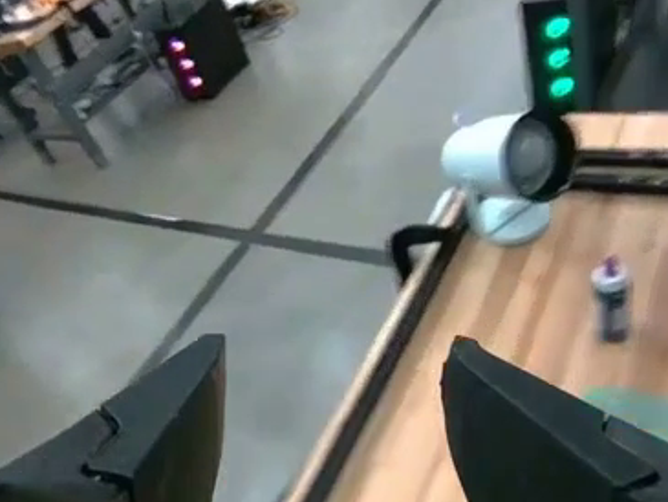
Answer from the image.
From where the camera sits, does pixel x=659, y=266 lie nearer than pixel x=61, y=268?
yes
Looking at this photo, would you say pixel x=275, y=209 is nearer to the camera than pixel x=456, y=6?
yes
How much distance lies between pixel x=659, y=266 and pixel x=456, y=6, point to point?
approx. 3.42m
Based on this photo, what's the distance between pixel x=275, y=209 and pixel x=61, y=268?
approx. 1.17m
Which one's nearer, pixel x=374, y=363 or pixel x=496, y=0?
pixel x=374, y=363
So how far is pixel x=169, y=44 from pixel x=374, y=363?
approx. 3.41m
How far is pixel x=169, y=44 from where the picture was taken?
approx. 3.68m
